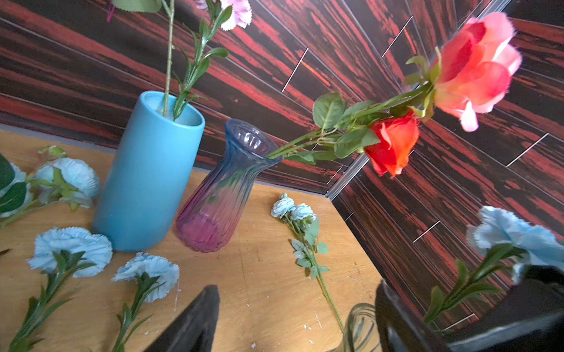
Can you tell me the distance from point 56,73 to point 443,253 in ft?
3.224

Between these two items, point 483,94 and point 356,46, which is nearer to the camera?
point 483,94

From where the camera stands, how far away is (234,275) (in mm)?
383

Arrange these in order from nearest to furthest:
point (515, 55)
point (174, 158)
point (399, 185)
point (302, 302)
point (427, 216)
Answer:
point (515, 55)
point (174, 158)
point (302, 302)
point (427, 216)
point (399, 185)

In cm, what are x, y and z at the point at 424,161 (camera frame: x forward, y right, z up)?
(69.2, 50.1, 4.6)

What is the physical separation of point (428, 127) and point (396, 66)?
0.241 m

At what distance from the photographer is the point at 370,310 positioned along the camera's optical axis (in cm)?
17.6

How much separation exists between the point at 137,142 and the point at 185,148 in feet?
0.162

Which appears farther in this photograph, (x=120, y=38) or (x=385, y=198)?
(x=385, y=198)

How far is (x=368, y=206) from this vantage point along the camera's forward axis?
81.2cm

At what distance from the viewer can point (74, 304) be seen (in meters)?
0.245

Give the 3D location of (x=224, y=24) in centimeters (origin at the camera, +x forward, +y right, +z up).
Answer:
(27.9, -7.6, 19.1)

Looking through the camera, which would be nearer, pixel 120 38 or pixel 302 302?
pixel 120 38

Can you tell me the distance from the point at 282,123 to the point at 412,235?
0.570 m

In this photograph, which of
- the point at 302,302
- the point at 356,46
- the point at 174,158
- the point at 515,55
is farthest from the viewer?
the point at 356,46

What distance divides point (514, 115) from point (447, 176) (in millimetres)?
224

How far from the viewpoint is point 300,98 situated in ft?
1.794

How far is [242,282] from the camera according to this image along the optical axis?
0.381 meters

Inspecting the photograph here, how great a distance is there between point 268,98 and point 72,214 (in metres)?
0.409

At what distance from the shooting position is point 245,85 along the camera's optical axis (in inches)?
18.35

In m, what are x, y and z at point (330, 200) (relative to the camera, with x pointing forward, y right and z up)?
(0.926, 0.226, -0.106)

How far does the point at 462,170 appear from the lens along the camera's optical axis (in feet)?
2.009

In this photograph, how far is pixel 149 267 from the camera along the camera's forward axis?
0.266 m
